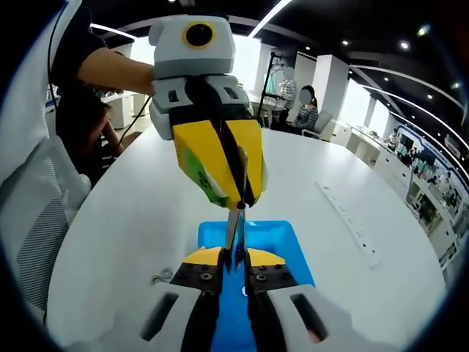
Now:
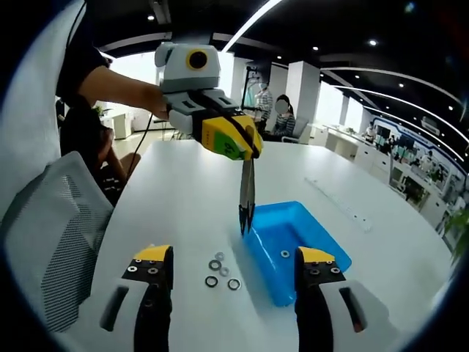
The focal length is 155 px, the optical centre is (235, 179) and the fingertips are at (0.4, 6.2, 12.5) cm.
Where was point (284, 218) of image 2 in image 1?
[268, 240]
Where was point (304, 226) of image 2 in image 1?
[289, 258]
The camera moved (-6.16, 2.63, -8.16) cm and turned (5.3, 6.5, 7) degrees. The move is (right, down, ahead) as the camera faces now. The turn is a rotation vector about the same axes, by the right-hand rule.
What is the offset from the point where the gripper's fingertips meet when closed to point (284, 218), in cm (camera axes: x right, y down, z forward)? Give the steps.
Match in image 1: (268, 240)
Lens distortion: small
Without the rotation = (268, 240) rotated by (-5.3, -6.5, -7) degrees = (259, 252)
Disparity in y = 252 - 218 = 34 px
Pixels from centre = 252 - 179 = 73 px
Depth = (focal length · move down - pixels from centre · move ahead) / disparity = (155 · 2.63 - 73 · (-8.16)) / 34 = (407.65 - (-595.68)) / 34 = 1003.33 / 34 = 29.5 cm
Right of the camera ≈ 9.9 cm
Down from the camera ≈ 8.0 cm
From the fingertips = (right, down, depth) - fingertips = (9.9, 8.0, 29.5) - (0.4, 6.2, 12.5) = (9.5, 1.8, 17.0) cm
If I closed now, would that point be between the fingertips? no
